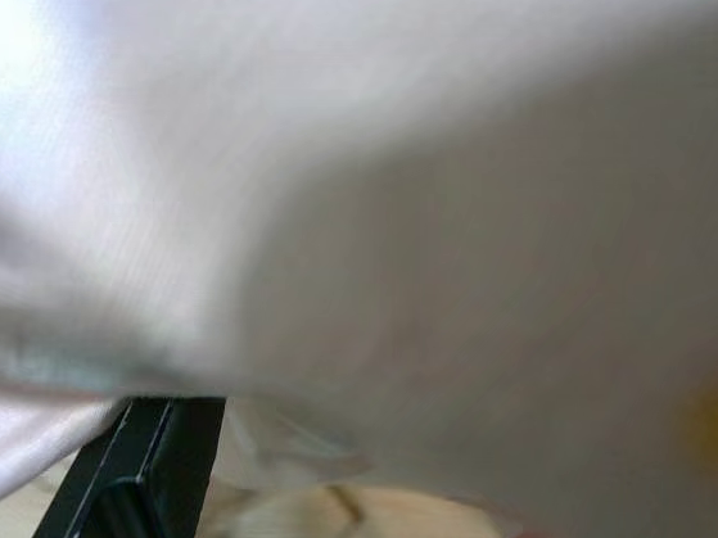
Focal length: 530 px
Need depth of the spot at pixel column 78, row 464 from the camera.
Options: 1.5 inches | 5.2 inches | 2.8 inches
2.8 inches
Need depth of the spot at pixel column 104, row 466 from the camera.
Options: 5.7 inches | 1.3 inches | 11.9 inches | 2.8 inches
2.8 inches
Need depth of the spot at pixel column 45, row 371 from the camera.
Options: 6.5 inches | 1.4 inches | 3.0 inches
3.0 inches
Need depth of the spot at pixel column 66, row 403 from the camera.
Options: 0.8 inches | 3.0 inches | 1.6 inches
3.0 inches
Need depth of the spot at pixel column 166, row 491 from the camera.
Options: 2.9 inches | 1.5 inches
2.9 inches
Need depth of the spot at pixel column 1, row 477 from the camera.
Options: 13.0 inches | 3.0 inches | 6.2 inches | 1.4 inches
3.0 inches
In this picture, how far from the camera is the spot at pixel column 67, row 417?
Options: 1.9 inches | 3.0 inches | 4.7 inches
3.0 inches
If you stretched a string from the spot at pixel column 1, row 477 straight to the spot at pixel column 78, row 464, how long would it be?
0.6 inches.
